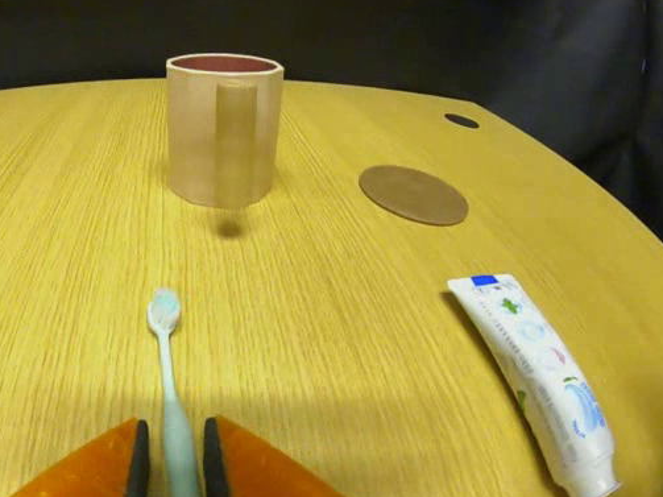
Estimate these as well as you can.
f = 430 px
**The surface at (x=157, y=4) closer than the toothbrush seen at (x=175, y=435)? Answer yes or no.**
No

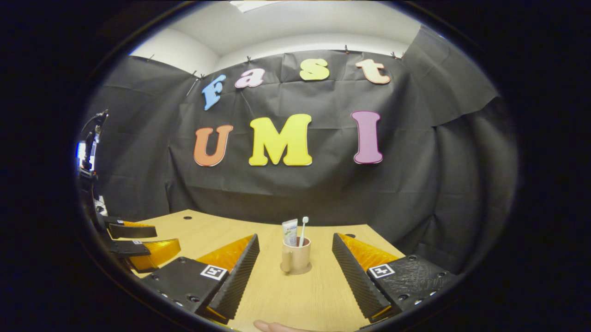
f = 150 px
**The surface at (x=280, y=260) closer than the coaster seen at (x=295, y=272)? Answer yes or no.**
No

